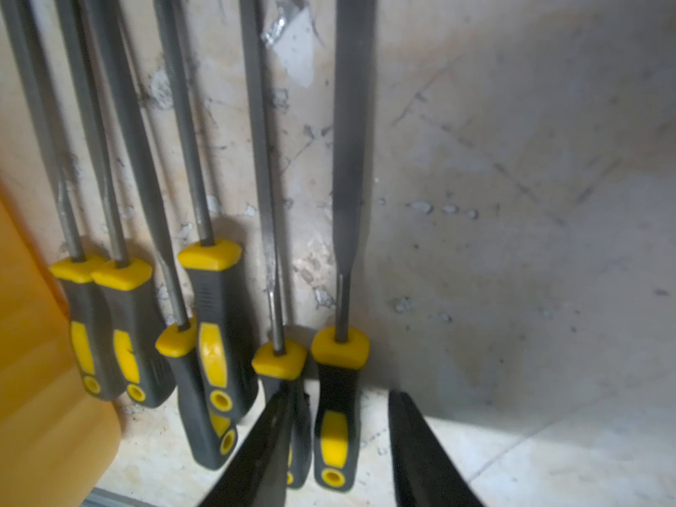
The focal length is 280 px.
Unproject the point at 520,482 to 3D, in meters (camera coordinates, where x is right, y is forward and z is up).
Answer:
(0.063, 0.102, -0.074)

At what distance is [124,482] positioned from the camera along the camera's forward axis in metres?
0.180

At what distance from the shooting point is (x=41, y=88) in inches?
3.17

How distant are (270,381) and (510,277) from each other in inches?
2.96

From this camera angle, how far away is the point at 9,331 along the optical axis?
0.099 m

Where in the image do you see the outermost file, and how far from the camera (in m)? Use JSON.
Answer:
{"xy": [339, 421], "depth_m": 0.089}

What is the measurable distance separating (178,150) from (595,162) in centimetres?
10.2

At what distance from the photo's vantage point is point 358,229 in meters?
0.078

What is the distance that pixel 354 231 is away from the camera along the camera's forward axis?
78mm

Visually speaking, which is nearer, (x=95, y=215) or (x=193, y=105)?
(x=193, y=105)

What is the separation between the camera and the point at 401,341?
89 mm

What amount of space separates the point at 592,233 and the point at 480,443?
0.072 metres

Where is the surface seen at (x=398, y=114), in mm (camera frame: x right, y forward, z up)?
(14, 65, 30)

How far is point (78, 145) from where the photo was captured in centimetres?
8.7

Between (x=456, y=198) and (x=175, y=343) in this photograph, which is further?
(x=175, y=343)

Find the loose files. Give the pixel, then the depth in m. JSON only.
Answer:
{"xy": [217, 308], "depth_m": 0.085}

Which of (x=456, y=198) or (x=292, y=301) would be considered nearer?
(x=456, y=198)

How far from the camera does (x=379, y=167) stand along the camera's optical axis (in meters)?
0.070
